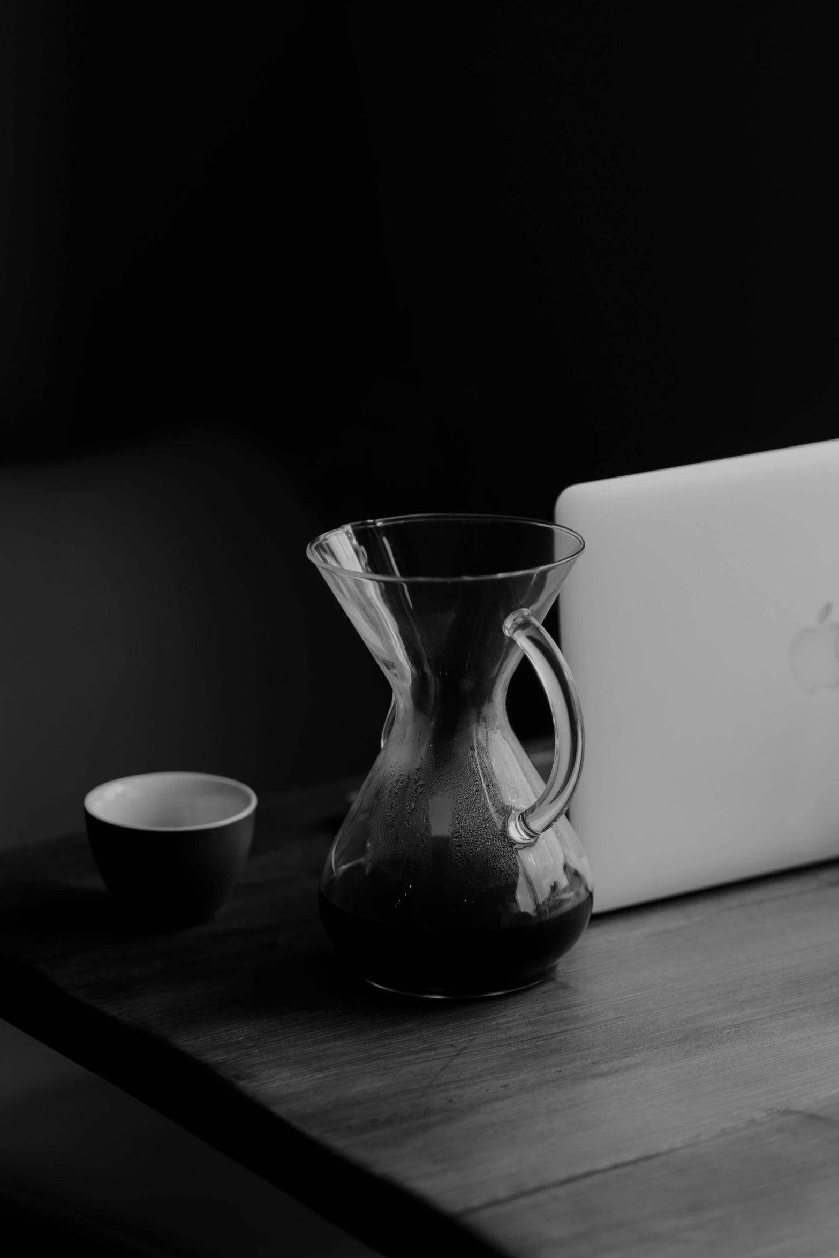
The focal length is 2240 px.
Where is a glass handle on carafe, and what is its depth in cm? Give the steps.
Position in the image: (562, 728)
Edges: (524, 608), (535, 842)
Size in the image = sqrt((535 - 524)^2 + (842 - 608)^2) = 234 px
Physical size ≈ 10.8 cm
Distance from the camera = focal length * physical size / size in the image = 2240 * 10.8 / 234 = 103.4 cm
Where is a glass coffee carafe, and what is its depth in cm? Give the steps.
Position in the image: (458, 760)
Edges: (454, 515), (462, 994)
Size in the image = sqrt((462 - 454)^2 + (994 - 515)^2) = 479 px
Physical size ≈ 22.4 cm
Distance from the camera = focal length * physical size / size in the image = 2240 * 22.4 / 479 = 104.8 cm
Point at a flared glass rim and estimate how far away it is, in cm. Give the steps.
Position in the image: (439, 518)
Edges: (306, 551), (582, 544)
Size in the image = sqrt((582 - 306)^2 + (551 - 544)^2) = 276 px
Physical size ≈ 13.9 cm
Distance from the camera = focal length * physical size / size in the image = 2240 * 13.9 / 276 = 112.8 cm
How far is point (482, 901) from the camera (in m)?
1.03
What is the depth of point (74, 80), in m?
1.27
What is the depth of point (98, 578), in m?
1.35
